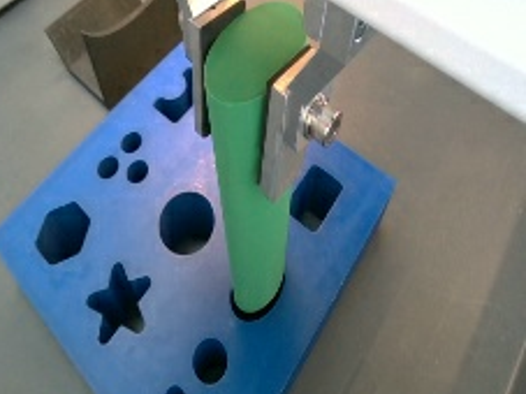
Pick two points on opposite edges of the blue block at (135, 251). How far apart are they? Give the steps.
Physical span: about 23.6 cm
Edges: (36, 192), (306, 354)
Span in the image = sqrt((306 - 36)^2 + (354 - 192)^2) = 315 px
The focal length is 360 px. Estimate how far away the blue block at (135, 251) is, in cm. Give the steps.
Distance from the camera = focal length * physical span / span in the image = 360 * 23.6 / 315 = 27.0 cm
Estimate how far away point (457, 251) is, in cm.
31.1
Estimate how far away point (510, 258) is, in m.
0.305
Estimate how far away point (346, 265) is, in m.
0.259
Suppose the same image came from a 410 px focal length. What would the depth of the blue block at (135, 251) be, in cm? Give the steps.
Distance from the camera = focal length * physical span / span in the image = 410 * 23.6 / 315 = 30.7 cm
